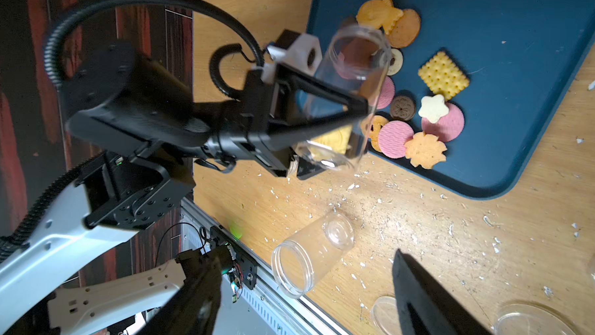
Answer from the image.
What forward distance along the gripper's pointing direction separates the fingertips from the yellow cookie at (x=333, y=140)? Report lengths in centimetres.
About 10.1 centimetres along the axis.
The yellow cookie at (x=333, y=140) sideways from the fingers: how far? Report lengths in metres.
From here, 0.023 metres right.
